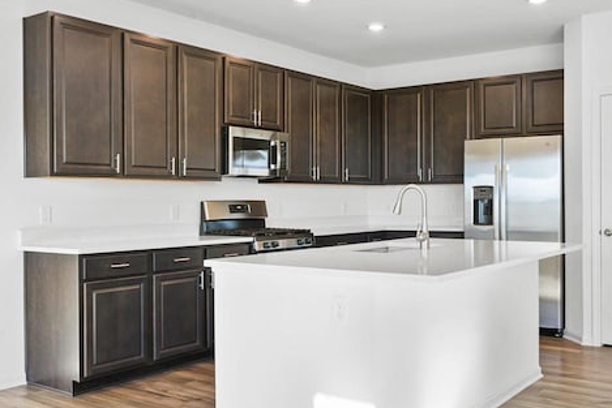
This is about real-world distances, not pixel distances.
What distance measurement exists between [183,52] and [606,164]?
3.28 meters

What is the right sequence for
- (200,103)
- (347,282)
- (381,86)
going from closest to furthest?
(347,282), (200,103), (381,86)

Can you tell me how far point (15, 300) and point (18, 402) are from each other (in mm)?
659

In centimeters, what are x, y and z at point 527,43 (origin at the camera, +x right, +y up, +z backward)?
(202, 147, -602)

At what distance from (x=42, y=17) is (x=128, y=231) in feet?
5.04

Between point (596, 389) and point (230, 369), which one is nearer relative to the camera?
point (230, 369)

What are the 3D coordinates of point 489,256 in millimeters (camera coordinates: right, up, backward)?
(920, -261, -3315)

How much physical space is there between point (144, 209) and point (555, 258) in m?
3.26

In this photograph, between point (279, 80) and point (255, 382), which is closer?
point (255, 382)

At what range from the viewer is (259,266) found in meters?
3.01

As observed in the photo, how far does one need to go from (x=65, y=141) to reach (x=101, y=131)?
0.26m

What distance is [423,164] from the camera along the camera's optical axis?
260 inches

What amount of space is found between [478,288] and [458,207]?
327cm

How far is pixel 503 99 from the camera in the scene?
237 inches

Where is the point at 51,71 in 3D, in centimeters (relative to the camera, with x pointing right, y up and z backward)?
(-152, 80, -414)

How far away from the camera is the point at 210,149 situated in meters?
5.12

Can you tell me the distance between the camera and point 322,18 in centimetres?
527

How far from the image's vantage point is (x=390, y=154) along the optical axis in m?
6.85

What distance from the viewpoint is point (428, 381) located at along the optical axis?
303cm

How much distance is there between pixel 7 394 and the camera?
4.10m

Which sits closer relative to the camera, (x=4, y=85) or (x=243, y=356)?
(x=243, y=356)

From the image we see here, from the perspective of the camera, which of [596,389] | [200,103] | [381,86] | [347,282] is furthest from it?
[381,86]

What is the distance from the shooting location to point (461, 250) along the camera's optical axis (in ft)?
11.9
